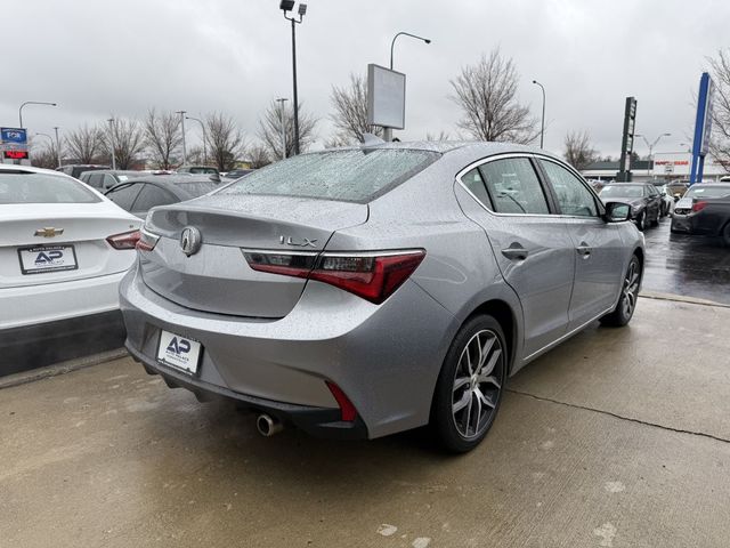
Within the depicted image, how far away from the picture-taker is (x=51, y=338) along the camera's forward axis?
369 centimetres

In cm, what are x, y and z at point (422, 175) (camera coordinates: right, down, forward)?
(28, -49, 265)

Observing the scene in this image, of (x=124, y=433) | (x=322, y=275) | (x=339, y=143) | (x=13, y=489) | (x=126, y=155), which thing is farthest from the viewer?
(x=126, y=155)

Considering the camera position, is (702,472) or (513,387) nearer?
(702,472)

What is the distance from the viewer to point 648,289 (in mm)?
7090

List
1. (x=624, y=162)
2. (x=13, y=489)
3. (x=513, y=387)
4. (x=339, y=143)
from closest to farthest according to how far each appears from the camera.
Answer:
(x=13, y=489)
(x=513, y=387)
(x=624, y=162)
(x=339, y=143)

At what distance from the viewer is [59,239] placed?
3609 mm

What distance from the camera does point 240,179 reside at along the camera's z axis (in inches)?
132

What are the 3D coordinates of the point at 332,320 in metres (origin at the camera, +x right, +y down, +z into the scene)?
(-0.13, 0.18, 2.08)

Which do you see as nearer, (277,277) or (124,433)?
(277,277)

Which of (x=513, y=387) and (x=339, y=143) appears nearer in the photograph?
(x=513, y=387)

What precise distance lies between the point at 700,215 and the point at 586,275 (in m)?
10.2

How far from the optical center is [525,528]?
2242 millimetres

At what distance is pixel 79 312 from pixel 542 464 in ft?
10.3

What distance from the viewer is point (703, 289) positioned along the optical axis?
711 centimetres

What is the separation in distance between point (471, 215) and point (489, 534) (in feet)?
4.78

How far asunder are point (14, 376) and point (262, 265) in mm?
2630

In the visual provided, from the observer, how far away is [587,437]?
2.98 meters

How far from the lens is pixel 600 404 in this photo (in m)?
3.40

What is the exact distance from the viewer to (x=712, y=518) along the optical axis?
90.2 inches

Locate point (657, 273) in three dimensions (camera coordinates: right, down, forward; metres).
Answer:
(4.59, -0.01, 8.44)

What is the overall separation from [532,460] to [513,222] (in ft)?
4.18

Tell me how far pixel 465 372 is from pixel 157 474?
1.60 m
